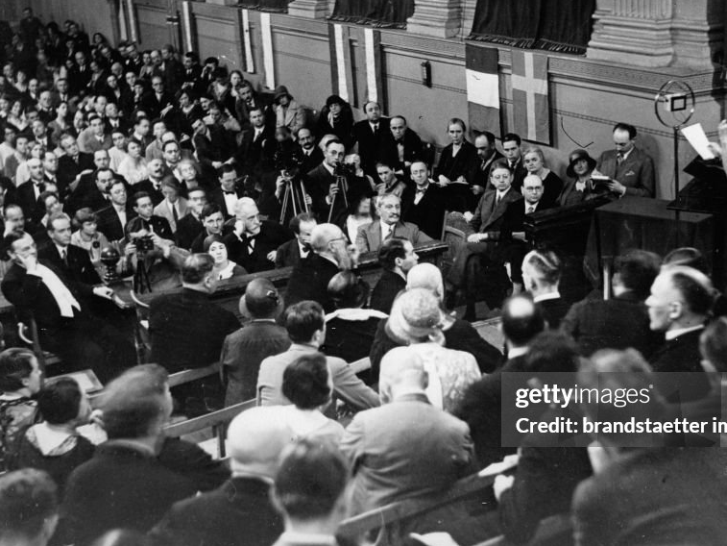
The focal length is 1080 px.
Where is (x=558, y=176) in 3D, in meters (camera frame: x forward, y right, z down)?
(8.45, 1.53, -0.76)

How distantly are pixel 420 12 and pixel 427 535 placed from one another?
8.14 meters

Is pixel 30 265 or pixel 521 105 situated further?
pixel 521 105

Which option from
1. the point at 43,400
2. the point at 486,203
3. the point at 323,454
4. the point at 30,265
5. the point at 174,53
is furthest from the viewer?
the point at 174,53

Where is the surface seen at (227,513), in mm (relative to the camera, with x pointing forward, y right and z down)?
(3639, -459, 810)

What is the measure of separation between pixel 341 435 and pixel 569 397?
0.88 meters

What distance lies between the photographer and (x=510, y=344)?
4.19 meters

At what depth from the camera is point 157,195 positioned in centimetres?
833

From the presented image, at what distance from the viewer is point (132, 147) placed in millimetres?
9734

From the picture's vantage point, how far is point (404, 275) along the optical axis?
572 centimetres

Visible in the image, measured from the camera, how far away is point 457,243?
7407 mm

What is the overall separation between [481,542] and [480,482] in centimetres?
21

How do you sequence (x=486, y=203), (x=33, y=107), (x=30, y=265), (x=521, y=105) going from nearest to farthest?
(x=30, y=265) → (x=486, y=203) → (x=521, y=105) → (x=33, y=107)

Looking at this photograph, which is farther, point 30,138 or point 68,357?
point 30,138

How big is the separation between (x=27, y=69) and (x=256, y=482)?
14.1 metres

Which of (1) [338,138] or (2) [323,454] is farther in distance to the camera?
(1) [338,138]

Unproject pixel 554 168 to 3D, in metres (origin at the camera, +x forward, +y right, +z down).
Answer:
(9.16, 1.63, -0.89)

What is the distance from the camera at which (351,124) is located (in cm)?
1121

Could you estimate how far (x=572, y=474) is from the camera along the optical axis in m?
3.78

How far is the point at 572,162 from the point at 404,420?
4.22 metres

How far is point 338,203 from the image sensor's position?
28.0ft

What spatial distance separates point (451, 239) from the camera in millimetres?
7651

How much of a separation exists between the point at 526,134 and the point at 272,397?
18.1ft
